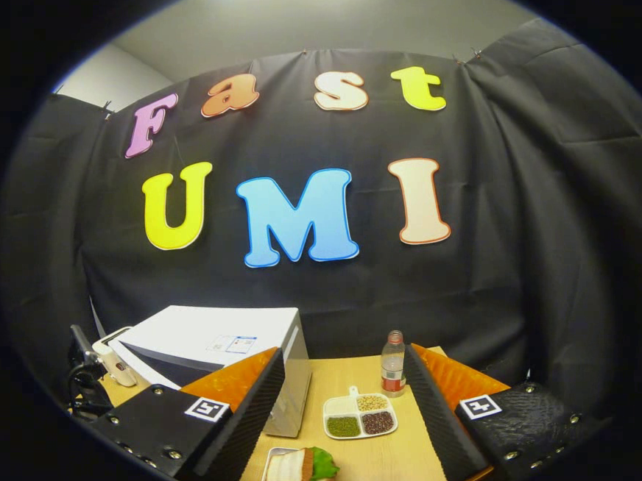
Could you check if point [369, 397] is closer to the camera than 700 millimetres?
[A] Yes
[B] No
[A]

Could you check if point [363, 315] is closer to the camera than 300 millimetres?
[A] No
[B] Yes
[A]

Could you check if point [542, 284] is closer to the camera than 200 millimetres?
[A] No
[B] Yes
[A]

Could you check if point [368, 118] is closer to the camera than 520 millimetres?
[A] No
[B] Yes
[A]

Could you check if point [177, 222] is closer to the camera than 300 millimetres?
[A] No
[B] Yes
[A]

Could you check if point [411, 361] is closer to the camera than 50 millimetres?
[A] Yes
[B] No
[B]

